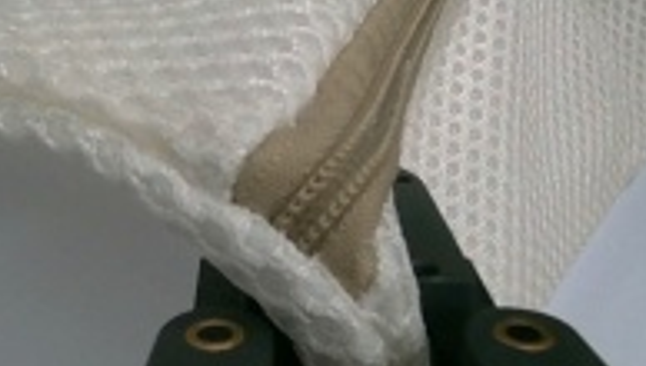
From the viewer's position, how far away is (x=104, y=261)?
0.510 feet

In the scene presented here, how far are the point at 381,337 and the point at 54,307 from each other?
93 mm

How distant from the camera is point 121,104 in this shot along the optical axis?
91 mm

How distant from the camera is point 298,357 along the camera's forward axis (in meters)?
0.080

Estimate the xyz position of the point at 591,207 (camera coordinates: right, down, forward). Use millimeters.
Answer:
(72, 7, 204)

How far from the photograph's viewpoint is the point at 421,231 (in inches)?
3.79

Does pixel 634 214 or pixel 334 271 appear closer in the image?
pixel 334 271

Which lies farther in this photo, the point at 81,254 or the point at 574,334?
the point at 81,254

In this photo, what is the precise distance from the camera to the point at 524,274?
6.84 inches

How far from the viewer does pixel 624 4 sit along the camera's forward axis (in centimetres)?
22.7

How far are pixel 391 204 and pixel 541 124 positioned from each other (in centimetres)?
10.0

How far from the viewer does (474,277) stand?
85 mm

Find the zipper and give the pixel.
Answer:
(414, 61)

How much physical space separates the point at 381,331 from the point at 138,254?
0.292 feet

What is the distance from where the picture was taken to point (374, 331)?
0.264 feet

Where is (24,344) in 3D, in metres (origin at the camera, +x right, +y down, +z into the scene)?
(-0.062, 0.034, 0.145)

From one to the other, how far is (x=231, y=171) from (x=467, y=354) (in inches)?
1.47
